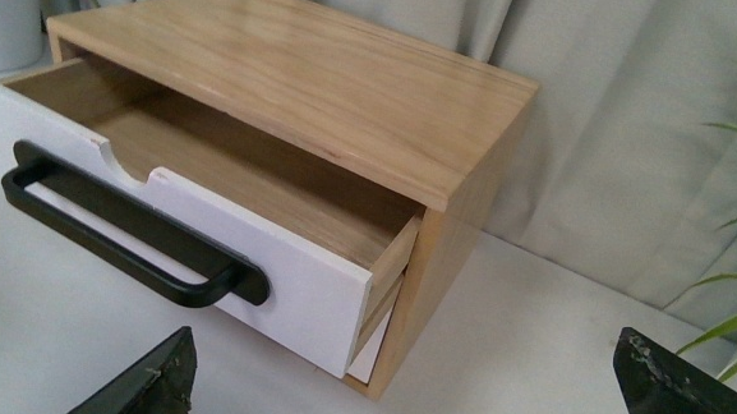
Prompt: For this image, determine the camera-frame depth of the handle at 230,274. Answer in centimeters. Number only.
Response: 27.5

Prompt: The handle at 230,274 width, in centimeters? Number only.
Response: 3.8

